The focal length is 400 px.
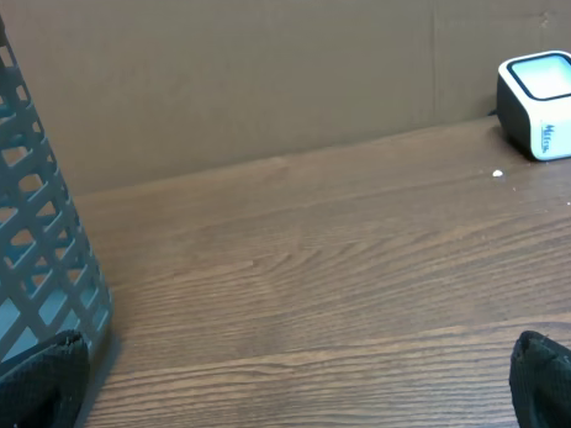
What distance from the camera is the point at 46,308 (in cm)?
25.1

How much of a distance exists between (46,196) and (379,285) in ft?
0.84

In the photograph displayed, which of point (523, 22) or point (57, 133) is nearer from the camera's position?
point (523, 22)

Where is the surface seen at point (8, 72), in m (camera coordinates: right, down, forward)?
(-0.162, -0.083, 0.235)

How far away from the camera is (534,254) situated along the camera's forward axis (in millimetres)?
331

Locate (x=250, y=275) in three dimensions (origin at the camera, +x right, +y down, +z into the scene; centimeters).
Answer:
(-3.3, 6.0, 39.2)

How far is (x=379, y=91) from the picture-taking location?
0.58m

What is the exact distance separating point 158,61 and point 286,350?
1.498ft

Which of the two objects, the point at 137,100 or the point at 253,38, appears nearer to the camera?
the point at 253,38

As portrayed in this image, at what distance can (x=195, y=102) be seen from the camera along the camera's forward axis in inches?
23.64

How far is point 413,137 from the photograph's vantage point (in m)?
0.58

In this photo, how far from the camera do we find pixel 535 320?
278 mm

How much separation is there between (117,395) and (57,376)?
0.847 ft

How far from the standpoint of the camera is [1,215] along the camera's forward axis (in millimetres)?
222

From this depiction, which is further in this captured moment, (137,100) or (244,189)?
(137,100)

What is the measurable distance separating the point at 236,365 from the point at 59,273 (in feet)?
0.46

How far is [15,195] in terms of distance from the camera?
230mm
